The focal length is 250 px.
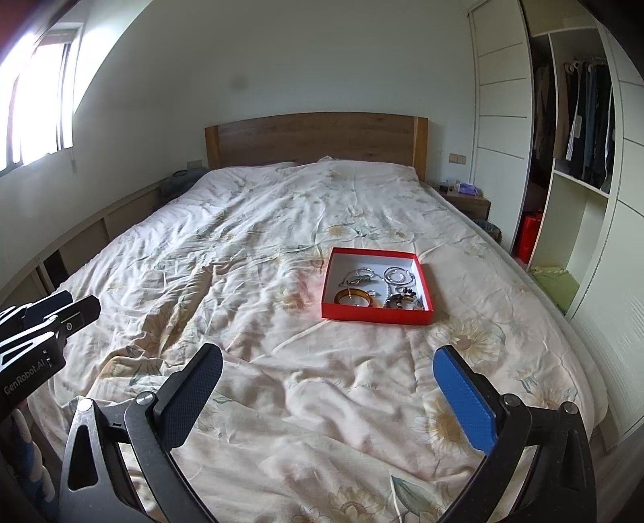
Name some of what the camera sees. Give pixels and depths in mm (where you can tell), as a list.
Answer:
- open wardrobe (578, 132)
- wooden headboard (317, 139): 1778 mm
- shallow red box (376, 316): 435 mm
- amber bangle (353, 297)
- bed (241, 250): 665 mm
- nightstand (466, 198): 1646 mm

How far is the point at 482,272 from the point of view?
53.4 centimetres

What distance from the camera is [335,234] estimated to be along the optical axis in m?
0.762

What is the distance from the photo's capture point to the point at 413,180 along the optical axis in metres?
1.476

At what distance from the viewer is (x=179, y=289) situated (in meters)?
0.509

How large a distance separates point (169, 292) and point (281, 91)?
6.185ft

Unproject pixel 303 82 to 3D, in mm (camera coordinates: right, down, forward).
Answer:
(-200, -1542, 1554)

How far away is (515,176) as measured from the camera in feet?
4.121

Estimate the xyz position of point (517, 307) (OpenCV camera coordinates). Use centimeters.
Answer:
(41.1, 7.3, 42.1)

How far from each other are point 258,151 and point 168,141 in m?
0.952

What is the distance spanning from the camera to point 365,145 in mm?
1780

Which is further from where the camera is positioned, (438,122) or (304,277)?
(438,122)

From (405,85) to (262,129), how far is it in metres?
1.236

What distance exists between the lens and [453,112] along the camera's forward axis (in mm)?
1595

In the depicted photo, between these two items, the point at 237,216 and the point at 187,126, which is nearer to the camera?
the point at 237,216

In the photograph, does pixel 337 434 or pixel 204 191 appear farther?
pixel 204 191

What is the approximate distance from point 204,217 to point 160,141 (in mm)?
1494

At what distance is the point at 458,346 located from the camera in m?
0.378
